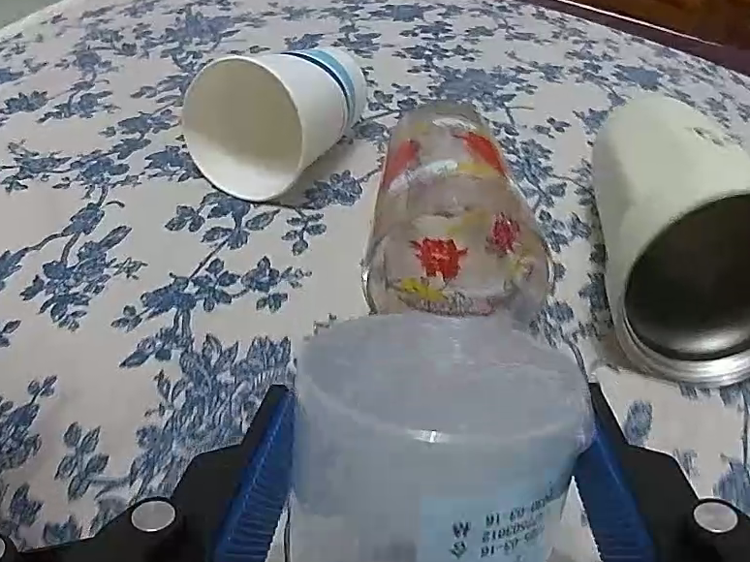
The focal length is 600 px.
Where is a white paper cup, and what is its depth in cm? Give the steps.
Pixel: (265, 122)
Edge pixels: (267, 51), (283, 197)
Apparent span = sqrt((283 - 267)**2 + (197 - 51)**2) = 147 px
Real span ~ 6.7 cm
Distance from the camera = focal length * real span / apparent span = 600 * 6.7 / 147 = 27.3 cm
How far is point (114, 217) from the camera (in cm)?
25.3
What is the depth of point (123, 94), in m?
0.348
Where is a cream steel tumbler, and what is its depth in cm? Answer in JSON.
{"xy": [707, 239], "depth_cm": 23.7}
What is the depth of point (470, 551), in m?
0.090
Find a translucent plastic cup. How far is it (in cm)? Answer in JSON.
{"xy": [427, 510], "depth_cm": 8.7}
